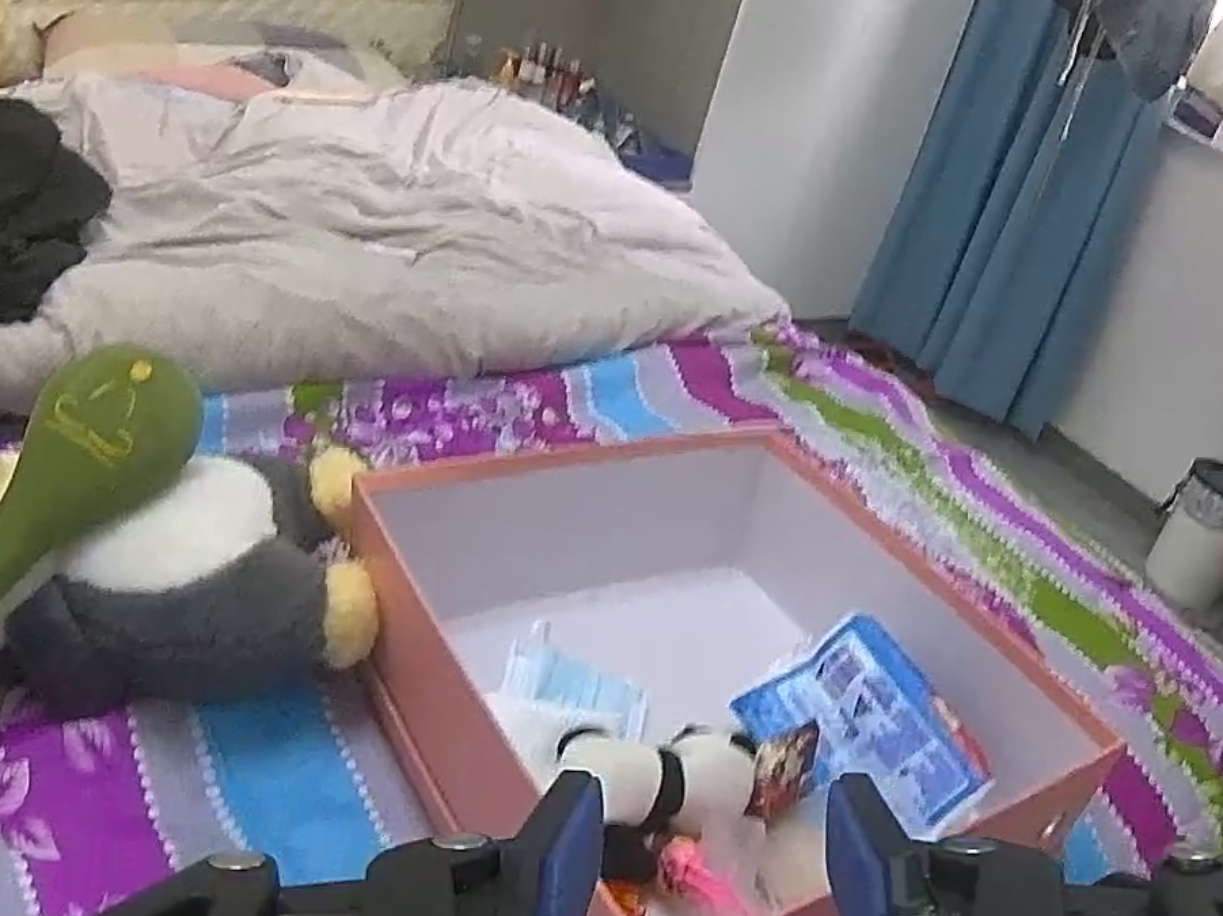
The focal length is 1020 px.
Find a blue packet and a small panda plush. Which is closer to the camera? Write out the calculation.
Blue packet: at (863, 710), depth: about 57.9 cm
Small panda plush: at (644, 776), depth: about 50.2 cm
Depths: 50.2 < 57.9
Answer: small panda plush
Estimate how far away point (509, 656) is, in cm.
63.0
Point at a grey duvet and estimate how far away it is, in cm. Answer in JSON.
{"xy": [390, 254], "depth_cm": 88.2}
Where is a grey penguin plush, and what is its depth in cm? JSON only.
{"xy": [175, 589], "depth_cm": 47.0}
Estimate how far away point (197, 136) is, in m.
1.03
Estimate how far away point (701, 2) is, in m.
1.92
